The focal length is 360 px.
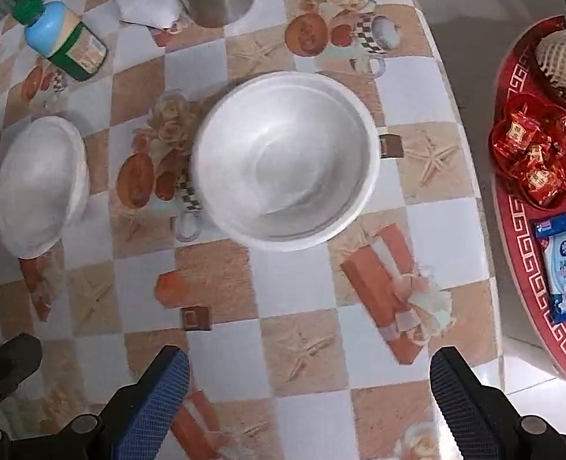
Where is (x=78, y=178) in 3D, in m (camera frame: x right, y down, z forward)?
(-0.168, -0.044, 0.262)

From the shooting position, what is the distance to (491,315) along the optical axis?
0.778ft

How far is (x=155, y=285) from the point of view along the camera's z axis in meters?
0.29

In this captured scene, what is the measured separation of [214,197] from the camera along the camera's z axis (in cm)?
25.0

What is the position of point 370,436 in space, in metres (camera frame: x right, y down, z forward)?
(0.066, 0.160, 0.243)

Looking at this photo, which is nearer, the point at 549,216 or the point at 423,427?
the point at 423,427

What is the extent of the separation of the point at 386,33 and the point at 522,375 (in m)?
0.84

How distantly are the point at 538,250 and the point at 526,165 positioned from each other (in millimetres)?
121

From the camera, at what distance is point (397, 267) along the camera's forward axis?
254mm

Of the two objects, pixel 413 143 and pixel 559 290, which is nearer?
pixel 413 143

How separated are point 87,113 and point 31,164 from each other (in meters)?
0.08

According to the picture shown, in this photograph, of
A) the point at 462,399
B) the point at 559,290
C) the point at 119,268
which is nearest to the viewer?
the point at 462,399

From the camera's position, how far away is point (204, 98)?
30.4 centimetres

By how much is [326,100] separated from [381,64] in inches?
2.92

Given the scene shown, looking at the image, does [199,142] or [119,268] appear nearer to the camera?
[199,142]

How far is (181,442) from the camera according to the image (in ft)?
0.88

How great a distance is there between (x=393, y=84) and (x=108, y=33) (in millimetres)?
317

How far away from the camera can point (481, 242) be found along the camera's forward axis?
0.811ft

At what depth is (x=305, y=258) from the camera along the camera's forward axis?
0.27 meters

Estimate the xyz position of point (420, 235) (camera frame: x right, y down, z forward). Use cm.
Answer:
(10.1, 0.4, 25.3)

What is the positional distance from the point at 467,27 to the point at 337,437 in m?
1.07

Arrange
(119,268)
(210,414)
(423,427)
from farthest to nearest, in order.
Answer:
(119,268), (210,414), (423,427)

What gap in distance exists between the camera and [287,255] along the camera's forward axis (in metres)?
0.27
